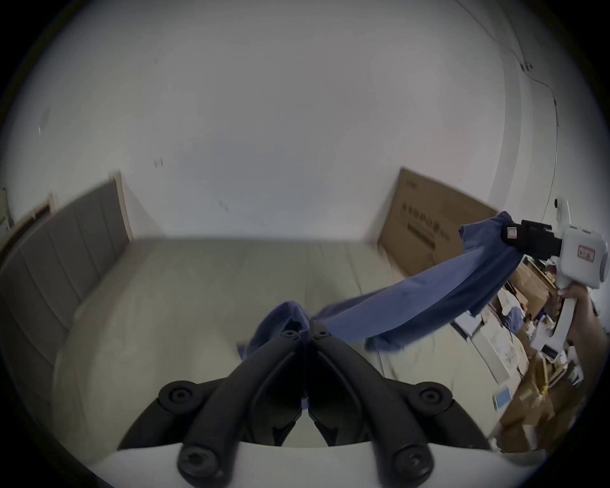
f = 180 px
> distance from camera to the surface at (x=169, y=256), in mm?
655 millimeters
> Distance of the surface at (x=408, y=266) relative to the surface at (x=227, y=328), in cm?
86.7 centimeters
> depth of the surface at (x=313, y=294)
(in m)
0.622 meters
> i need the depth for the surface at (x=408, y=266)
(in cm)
84.2 centimeters
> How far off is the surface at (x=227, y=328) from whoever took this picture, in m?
0.444 meters
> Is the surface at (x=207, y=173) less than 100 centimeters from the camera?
Yes
